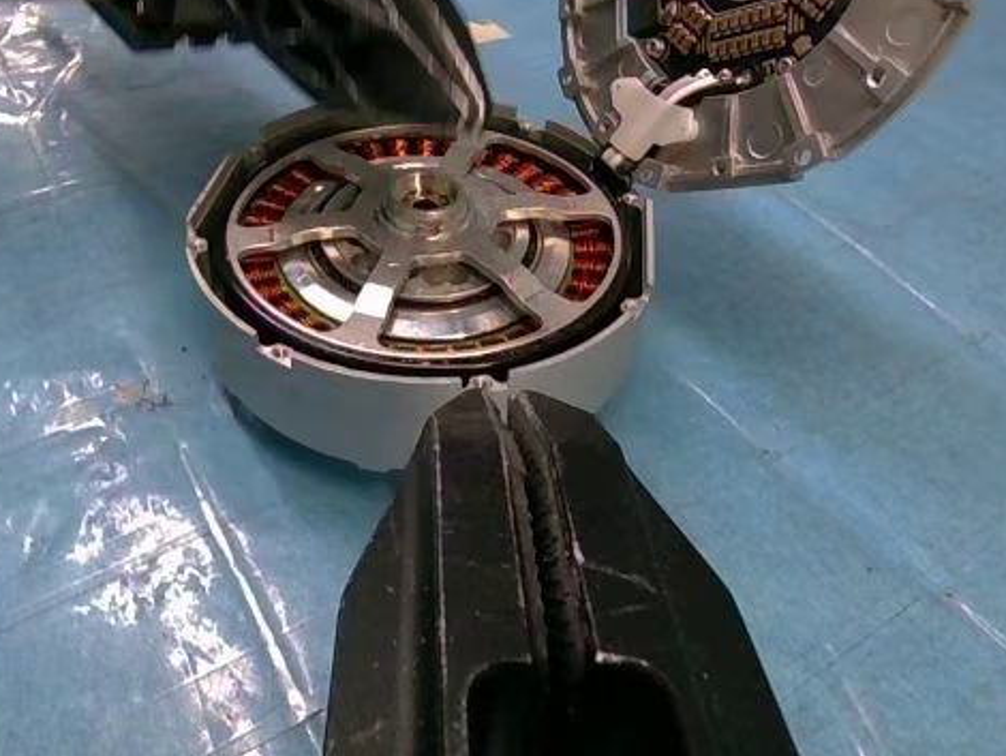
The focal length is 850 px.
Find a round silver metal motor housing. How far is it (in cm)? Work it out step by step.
Position in the image: (392, 268)
Edge pixels: (204, 291), (652, 286)
Size in the image = √((652 - 204)² + (291 - 286)²) = 448 px
Real size ≈ 8.3 cm
Distance from the camera = focal length × real size / size in the image = 850 × 8.3 / 448 = 15.7 cm
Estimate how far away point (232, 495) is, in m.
0.161
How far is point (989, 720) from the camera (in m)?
0.137
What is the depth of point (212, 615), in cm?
14.4
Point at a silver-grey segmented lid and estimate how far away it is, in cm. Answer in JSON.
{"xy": [801, 118], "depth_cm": 14.5}
